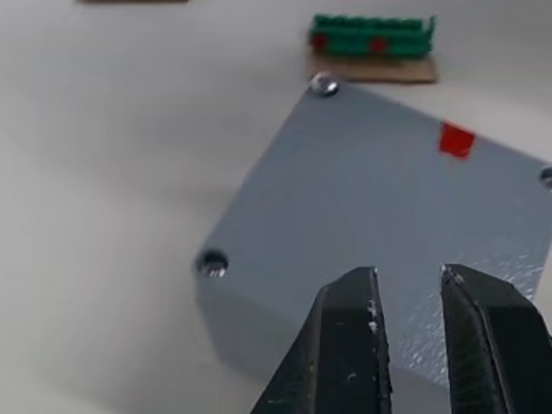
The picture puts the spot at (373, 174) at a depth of 6.4 inches.
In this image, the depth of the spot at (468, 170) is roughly 6.4 inches.
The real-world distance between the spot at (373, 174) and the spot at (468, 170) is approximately 1.0 inches.
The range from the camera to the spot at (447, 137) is 6.6 inches.
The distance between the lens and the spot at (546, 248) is 6.0 inches.
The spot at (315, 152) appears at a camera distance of 6.5 inches.
